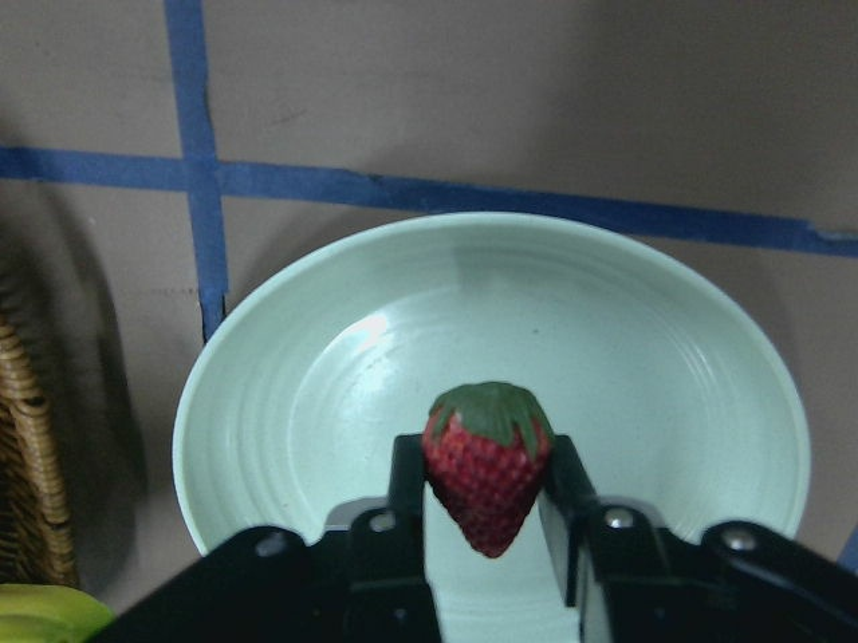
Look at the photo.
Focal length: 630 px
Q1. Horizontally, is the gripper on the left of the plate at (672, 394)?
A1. yep

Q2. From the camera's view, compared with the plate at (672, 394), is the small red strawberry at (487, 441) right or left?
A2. left

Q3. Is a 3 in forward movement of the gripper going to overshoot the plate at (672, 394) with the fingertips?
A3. yep

